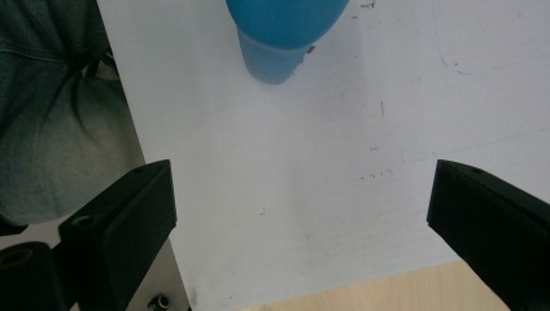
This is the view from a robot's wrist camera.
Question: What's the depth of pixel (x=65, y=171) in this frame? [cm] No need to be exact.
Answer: 36 centimetres.

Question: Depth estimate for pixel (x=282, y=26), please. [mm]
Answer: 111 millimetres.

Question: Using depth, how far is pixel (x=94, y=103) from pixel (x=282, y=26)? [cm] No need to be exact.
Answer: 38 centimetres.

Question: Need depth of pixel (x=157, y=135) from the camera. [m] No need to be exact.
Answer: 0.27 metres.

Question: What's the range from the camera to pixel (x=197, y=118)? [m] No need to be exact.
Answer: 0.27 metres.

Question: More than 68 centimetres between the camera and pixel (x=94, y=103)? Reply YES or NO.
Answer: NO.

